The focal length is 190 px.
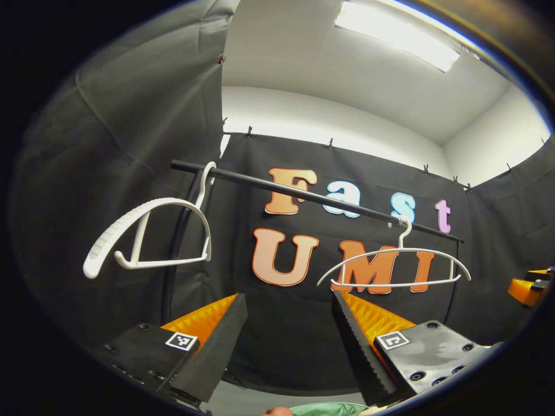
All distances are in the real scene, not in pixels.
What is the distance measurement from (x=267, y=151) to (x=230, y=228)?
61.3 cm

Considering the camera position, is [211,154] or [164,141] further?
[211,154]

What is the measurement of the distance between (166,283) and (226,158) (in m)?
1.106

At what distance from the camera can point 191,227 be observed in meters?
0.883

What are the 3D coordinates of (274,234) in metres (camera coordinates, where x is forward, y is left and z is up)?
(0.966, 0.015, -0.161)

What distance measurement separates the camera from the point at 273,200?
1029 millimetres

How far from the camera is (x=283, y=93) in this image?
178.8 centimetres

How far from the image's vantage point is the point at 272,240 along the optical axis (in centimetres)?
95.9

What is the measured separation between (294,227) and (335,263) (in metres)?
0.308

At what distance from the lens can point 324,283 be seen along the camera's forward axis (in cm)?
86.1

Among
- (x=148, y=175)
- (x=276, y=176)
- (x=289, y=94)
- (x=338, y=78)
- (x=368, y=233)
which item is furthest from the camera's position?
(x=289, y=94)

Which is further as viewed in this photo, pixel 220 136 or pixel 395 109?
pixel 395 109

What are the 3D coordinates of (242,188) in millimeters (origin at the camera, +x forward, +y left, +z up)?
(1086, 210, 131)

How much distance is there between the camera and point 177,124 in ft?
1.698

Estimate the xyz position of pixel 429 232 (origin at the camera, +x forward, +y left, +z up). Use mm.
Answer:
(396, -437, -80)

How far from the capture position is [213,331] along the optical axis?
0.081m

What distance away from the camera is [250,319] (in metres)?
0.831

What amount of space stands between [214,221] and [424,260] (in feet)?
4.246

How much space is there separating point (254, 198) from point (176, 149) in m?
0.562

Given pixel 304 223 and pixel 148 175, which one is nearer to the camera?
pixel 148 175

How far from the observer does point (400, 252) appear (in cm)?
86.2

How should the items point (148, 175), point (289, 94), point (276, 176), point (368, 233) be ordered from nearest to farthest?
point (148, 175), point (368, 233), point (276, 176), point (289, 94)

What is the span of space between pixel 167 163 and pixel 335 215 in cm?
83.9
